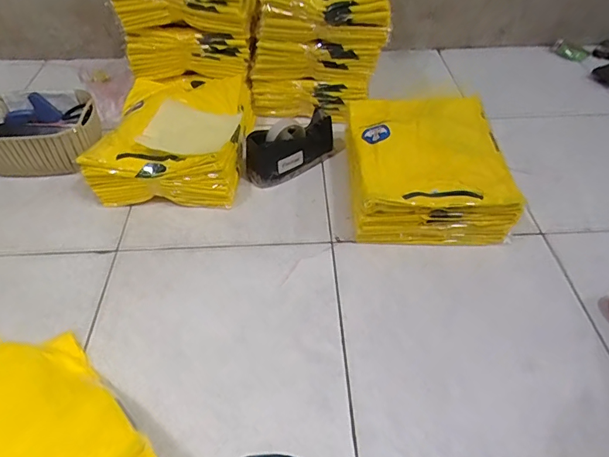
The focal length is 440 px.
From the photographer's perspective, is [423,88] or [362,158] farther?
[423,88]

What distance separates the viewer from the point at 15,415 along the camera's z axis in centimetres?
51.8

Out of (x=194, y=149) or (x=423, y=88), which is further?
(x=423, y=88)

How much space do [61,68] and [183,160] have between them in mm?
699

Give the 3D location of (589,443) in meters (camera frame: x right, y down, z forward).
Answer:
(0.379, 0.285, 0.581)

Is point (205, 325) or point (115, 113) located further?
point (115, 113)

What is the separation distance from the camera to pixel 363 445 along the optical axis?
57.4cm

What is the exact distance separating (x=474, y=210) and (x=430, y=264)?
0.398 ft

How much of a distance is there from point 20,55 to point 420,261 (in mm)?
1280

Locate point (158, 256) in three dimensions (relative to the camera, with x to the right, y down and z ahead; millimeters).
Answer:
(-262, 51, 788)

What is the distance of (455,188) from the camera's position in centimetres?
76.8

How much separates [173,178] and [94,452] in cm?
48.6

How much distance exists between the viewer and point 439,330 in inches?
27.45

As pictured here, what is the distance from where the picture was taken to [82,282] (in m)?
0.749

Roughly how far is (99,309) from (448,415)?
562 mm

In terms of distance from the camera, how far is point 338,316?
70.0 cm

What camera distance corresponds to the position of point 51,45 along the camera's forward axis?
127.5 centimetres

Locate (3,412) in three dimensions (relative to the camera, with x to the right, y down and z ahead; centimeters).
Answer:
(-35.7, 21.8, 52.1)

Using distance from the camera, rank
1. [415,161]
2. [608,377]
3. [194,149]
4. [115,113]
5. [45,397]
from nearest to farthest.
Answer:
[45,397] < [608,377] < [415,161] < [194,149] < [115,113]

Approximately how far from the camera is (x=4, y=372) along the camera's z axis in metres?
0.565

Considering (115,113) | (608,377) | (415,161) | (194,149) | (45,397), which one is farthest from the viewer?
(115,113)

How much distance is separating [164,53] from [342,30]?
15.59 inches

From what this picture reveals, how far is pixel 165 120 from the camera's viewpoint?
85.9 centimetres
